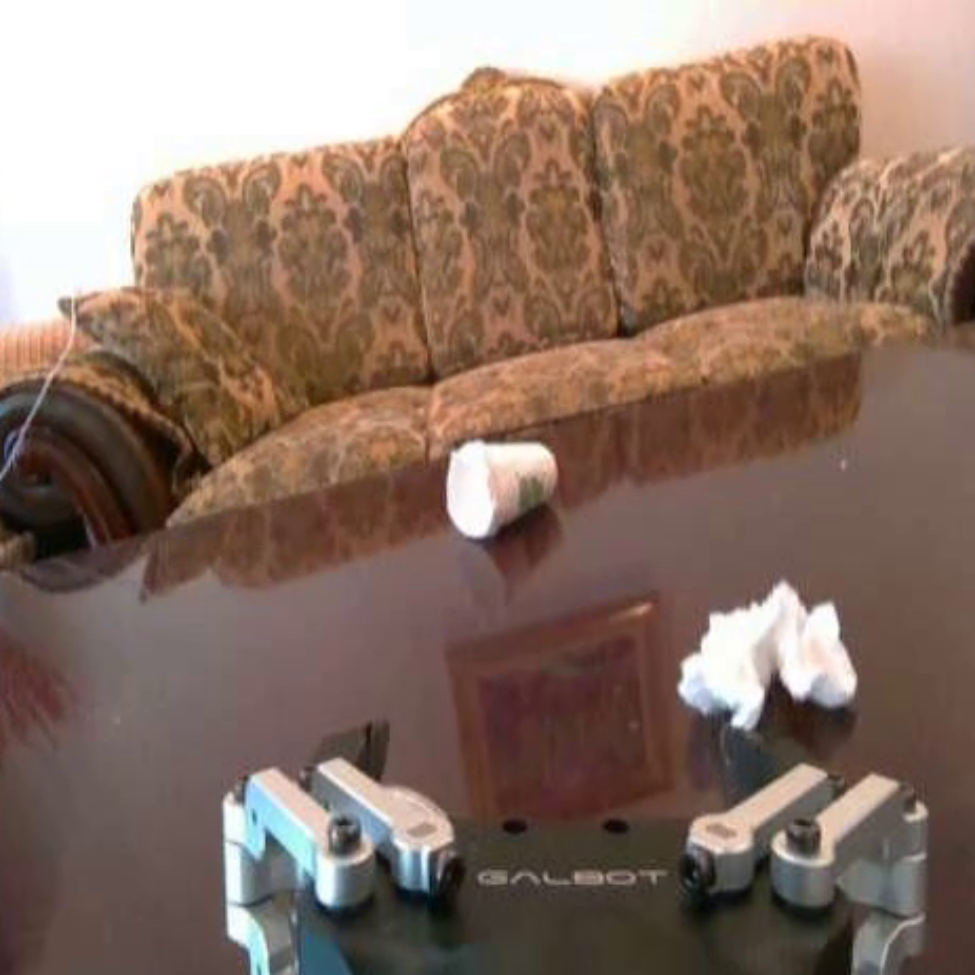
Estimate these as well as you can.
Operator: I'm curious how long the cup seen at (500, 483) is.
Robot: 10.9 centimeters.
